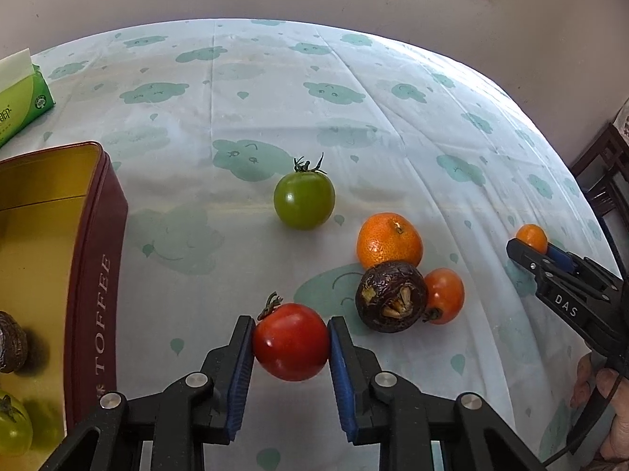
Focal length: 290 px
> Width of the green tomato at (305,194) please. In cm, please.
3.5 cm.
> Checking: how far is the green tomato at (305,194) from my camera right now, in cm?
15.8 cm.
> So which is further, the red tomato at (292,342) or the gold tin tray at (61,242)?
The gold tin tray.
